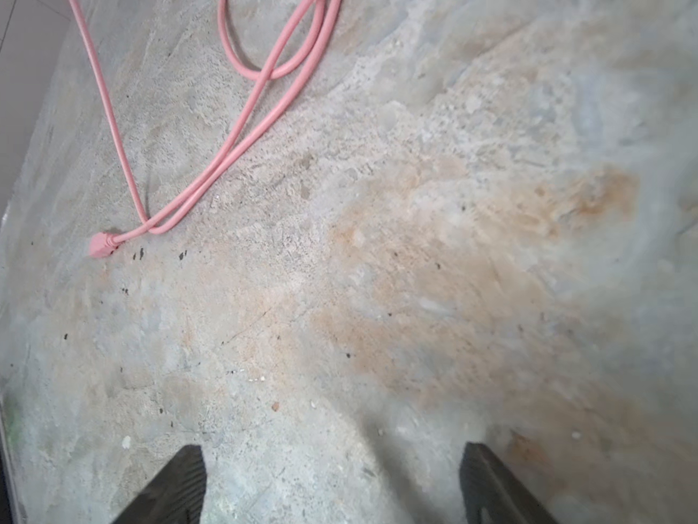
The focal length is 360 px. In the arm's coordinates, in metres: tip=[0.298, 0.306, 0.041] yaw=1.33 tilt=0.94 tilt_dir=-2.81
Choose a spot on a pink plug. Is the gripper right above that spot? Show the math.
Pink plug: pixel (100, 246)
Going straight down, the gripper lands at: (376, 447)
Offset right in the picture ≈ -0.201 m
Offset up in the picture ≈ 0.099 m
Picture right, in the arm's axes = (cos(yaw), sin(yaw)) = (cos(1.33), sin(1.33)) = (0.238, 0.971)
Picture up, in the arm's axes = (-sin(yaw), cos(yaw)) = (-0.971, 0.238)
Move = offset right × picture right + offset up × picture up = -0.201 × (0.238, 0.971) + 0.099 × (-0.971, 0.238) = (-0.144, -0.172) m
Target = tip + move = (0.298, 0.306) + (-0.144, -0.172) = (0.154, 0.134) m
Length of the move = √((-0.144)² + (-0.172)²) = 0.224 m
Lined up (within 0.02 m)? 0.224 ≥ 0.02, so no
